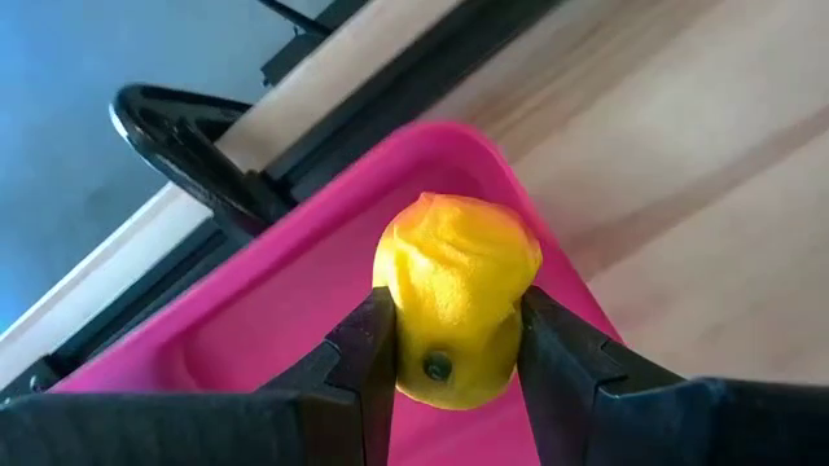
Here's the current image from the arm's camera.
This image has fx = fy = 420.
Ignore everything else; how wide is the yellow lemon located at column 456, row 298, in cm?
3.6 centimeters

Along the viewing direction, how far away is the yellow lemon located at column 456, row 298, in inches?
3.5 inches

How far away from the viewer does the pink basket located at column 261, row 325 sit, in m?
0.192 meters

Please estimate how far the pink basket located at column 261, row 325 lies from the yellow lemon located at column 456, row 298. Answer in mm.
133 millimeters

